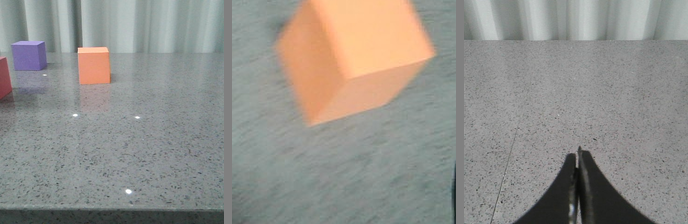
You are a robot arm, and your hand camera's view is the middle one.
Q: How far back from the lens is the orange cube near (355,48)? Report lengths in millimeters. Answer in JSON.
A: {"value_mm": 294}
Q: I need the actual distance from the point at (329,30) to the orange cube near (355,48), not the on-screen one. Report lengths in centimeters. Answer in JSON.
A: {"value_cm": 1.8}
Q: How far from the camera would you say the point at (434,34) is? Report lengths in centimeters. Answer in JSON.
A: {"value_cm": 41.2}
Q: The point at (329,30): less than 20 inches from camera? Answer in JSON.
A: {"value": true}
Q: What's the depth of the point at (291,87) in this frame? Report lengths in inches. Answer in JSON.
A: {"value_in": 13.4}
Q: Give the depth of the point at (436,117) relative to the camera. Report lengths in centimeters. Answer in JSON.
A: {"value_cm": 37.6}
